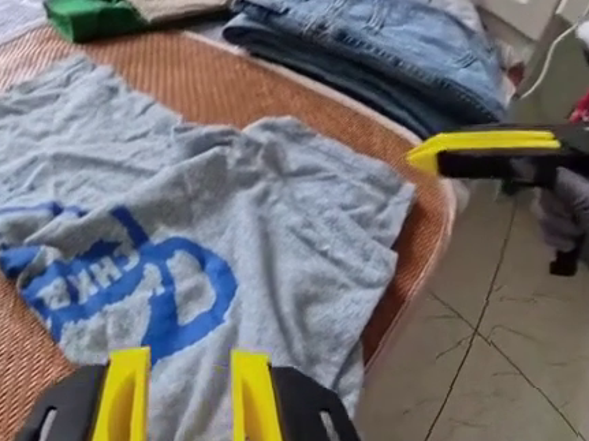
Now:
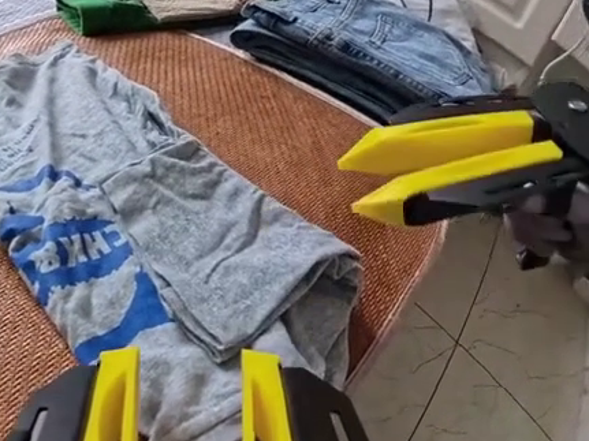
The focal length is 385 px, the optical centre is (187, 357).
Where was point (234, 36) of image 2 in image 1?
[226, 32]
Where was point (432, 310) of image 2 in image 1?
[448, 299]
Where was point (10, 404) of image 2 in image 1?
[7, 436]
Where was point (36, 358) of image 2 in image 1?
[30, 388]
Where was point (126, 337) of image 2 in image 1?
hidden
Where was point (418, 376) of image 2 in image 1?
[437, 367]
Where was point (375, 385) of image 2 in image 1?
[390, 380]
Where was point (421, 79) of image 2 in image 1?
[422, 64]
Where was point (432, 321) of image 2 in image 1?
[449, 310]
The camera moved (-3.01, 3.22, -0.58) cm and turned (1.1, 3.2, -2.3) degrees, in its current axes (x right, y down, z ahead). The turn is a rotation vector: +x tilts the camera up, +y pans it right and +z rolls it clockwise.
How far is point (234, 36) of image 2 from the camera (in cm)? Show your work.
In image 1: (226, 32)
Lens distortion: too large to triangulate
Depth ≈ 68.6 cm
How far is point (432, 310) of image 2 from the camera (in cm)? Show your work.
In image 1: (448, 299)
Lens distortion: too large to triangulate
Depth ≈ 162.8 cm
